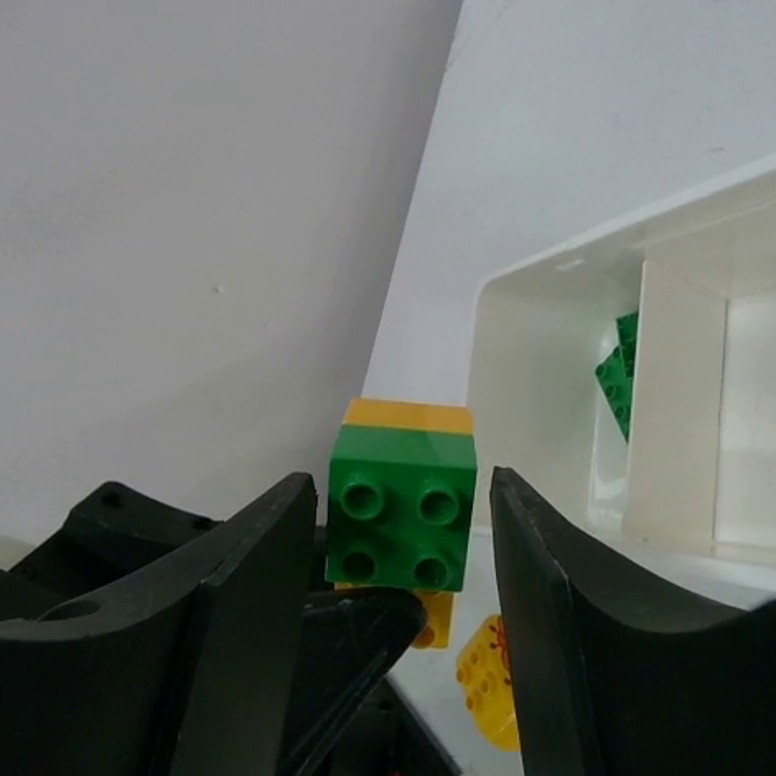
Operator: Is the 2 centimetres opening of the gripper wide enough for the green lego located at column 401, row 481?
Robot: nope
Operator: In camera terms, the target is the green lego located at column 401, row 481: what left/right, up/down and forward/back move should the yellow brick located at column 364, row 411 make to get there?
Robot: right 1.0 centimetres, down 1.5 centimetres and back 2.5 centimetres
